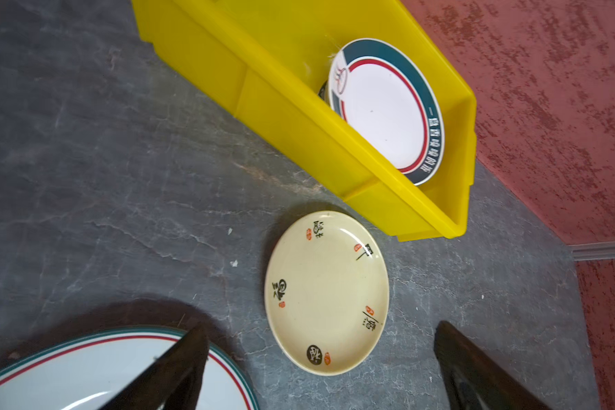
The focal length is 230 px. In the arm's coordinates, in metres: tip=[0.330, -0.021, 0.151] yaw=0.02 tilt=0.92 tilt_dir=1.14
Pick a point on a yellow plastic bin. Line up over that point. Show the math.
Yellow plastic bin: at (254, 50)
Going straight down, the gripper lands at: (242, 312)
Offset right in the image ≈ -0.031 m (measured in the arm's xy plane; from this camera angle, the point appears right of the landing spot)
Offset up in the image ≈ 0.173 m
Image right, in the arm's axes = (cos(yaw), sin(yaw)) = (cos(0.02), sin(0.02)) = (1.000, 0.020)
Image up, in the arm's axes = (-sin(yaw), cos(yaw)) = (-0.020, 1.000)
Move = offset right · image right + offset up · image up = -0.031 · (1.000, 0.020) + 0.173 · (-0.020, 1.000) = (-0.034, 0.172) m
Goal = tip + move = (0.330, -0.021) + (-0.034, 0.172) = (0.296, 0.151) m
Length of the move = √((-0.034)² + 0.172²) = 0.175 m
Already lined up (within 0.02 m)? 0.175 ≥ 0.02, so no
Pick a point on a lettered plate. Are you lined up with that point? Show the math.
Lettered plate: at (380, 94)
Going straight down, the gripper lands at: (242, 312)
Offset right in the image ≈ 0.141 m
Offset up in the image ≈ 0.245 m
Image right, in the arm's axes = (cos(yaw), sin(yaw)) = (cos(0.02), sin(0.02)) = (1.000, 0.020)
Image up, in the arm's axes = (-sin(yaw), cos(yaw)) = (-0.020, 1.000)
Move = offset right · image right + offset up · image up = 0.141 · (1.000, 0.020) + 0.245 · (-0.020, 1.000) = (0.136, 0.248) m
Goal = tip + move = (0.330, -0.021) + (0.136, 0.248) = (0.466, 0.227) m
Length of the move = √(0.136² + 0.248²) = 0.283 m
Lined up (within 0.02 m)? 0.283 ≥ 0.02, so no
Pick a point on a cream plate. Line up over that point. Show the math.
Cream plate: at (327, 276)
Going straight down, the gripper lands at: (242, 312)
Offset right in the image ≈ 0.089 m
Offset up in the image ≈ 0.030 m
Image right, in the arm's axes = (cos(yaw), sin(yaw)) = (cos(0.02), sin(0.02)) = (1.000, 0.020)
Image up, in the arm's axes = (-sin(yaw), cos(yaw)) = (-0.020, 1.000)
Move = offset right · image right + offset up · image up = 0.089 · (1.000, 0.020) + 0.030 · (-0.020, 1.000) = (0.088, 0.032) m
Goal = tip + move = (0.330, -0.021) + (0.088, 0.032) = (0.418, 0.011) m
Length of the move = √(0.088² + 0.032²) = 0.094 m
Already lined up (within 0.02 m)? 0.094 ≥ 0.02, so no
